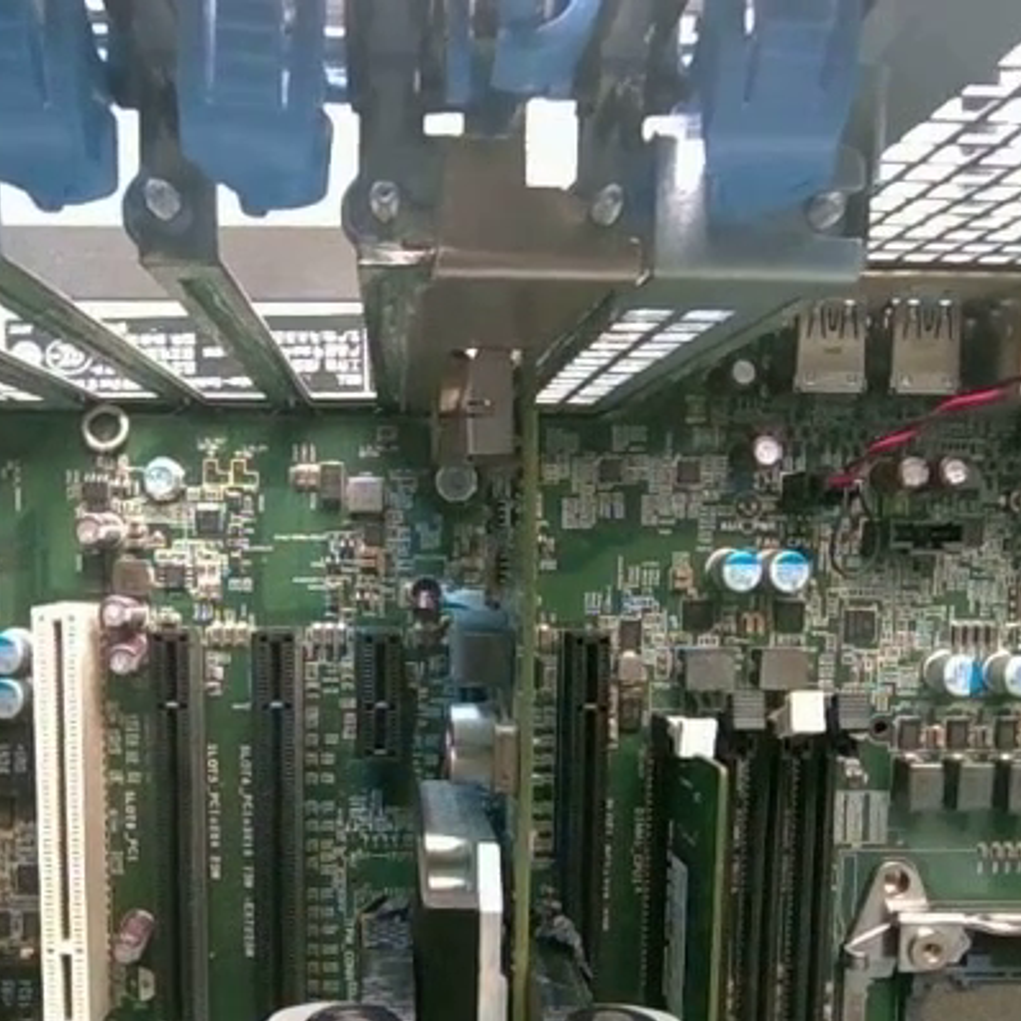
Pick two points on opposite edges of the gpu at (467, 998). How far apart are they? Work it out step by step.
Real span ~ 1.3 cm
Edge pixels: (413, 1000), (505, 997)
Apparent span = sqrt((505 - 413)**2 + (1000 - 997)**2) = 92 px
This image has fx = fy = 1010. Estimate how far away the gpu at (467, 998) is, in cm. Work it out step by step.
Depth = focal length * real span / apparent span = 1010 * 1.3 / 92 = 14.3 cm
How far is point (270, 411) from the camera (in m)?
0.202
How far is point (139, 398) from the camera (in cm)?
19.6
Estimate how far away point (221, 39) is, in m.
0.076
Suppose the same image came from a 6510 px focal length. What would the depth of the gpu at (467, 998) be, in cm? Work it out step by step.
Depth = focal length * real span / apparent span = 6510 * 1.3 / 92 = 92.0 cm
